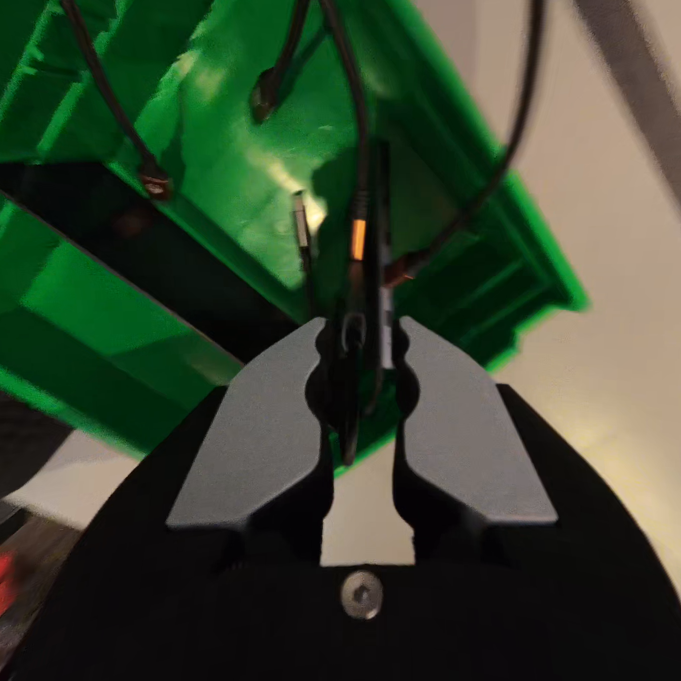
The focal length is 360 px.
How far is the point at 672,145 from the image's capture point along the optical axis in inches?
7.69

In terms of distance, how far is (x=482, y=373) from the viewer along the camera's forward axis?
0.096m

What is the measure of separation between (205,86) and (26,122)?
0.272ft

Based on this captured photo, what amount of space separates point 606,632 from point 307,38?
0.240 meters

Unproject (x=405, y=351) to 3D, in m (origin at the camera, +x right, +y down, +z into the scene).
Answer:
(0.021, 0.003, 0.107)

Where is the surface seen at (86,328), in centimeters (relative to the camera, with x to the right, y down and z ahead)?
(-18.3, -0.8, 27.7)

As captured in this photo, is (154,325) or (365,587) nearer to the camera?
(365,587)

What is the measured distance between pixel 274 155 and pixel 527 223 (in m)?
0.148

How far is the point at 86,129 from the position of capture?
7.12 inches

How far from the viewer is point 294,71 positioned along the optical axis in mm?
190

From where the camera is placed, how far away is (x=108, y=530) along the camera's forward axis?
2.56 inches

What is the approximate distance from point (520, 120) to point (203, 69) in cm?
17.6

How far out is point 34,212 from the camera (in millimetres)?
154

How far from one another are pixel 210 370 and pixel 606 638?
28.2cm

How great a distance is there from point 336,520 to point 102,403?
0.836 feet

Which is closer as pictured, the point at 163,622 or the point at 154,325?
the point at 163,622

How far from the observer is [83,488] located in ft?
1.213

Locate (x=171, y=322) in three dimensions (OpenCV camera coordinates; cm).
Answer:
(-12.1, -1.2, 27.1)

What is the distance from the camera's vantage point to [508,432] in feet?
0.256

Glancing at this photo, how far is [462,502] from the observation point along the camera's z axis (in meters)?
0.064
